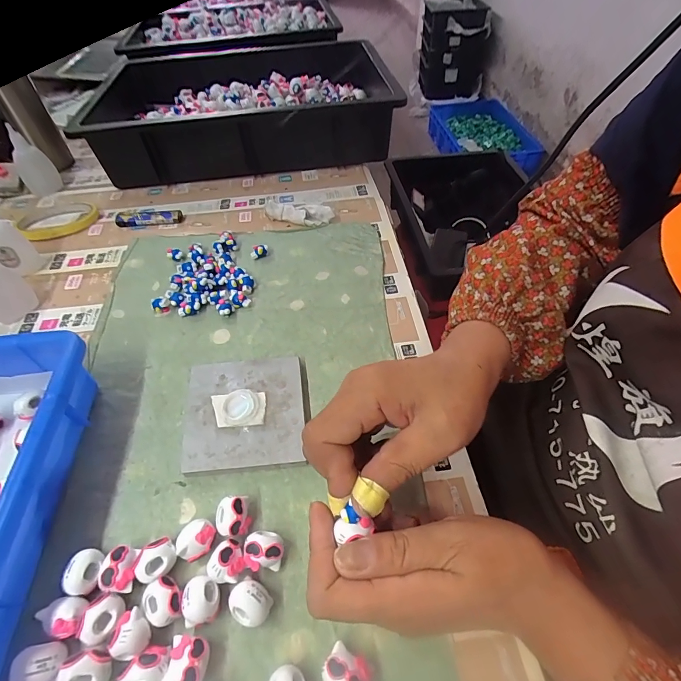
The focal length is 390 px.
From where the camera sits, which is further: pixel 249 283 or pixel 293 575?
pixel 249 283

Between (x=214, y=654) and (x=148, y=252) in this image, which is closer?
(x=214, y=654)

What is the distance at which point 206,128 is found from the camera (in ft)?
1.626

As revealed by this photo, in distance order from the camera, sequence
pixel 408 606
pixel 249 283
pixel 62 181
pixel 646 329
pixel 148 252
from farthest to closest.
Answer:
pixel 62 181 > pixel 148 252 > pixel 249 283 > pixel 646 329 > pixel 408 606

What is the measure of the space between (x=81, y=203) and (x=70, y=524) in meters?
0.435

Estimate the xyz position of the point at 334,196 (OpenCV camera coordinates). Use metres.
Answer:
(-0.008, -0.198, 0.530)

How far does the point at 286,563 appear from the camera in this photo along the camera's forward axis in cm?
26.2

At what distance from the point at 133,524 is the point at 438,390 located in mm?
236

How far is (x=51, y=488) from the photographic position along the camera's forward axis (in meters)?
0.277

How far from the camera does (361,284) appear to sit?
0.420m

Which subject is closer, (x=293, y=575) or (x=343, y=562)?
(x=343, y=562)

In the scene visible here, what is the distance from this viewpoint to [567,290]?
0.302 metres

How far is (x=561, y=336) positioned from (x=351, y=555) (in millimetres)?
209

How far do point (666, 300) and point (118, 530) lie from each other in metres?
0.373

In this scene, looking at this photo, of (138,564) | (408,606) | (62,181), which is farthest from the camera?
(62,181)

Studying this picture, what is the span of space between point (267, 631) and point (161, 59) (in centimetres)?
76.6

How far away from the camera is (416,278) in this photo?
2.625 feet

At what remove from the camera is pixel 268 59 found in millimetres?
642

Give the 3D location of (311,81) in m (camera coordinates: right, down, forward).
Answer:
(-0.048, -0.431, 0.641)

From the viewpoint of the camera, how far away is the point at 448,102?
2027 mm

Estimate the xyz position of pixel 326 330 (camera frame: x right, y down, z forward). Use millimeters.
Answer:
(-14, -10, 382)

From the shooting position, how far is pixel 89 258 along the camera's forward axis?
1.483 feet

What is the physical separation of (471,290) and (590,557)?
0.642 ft
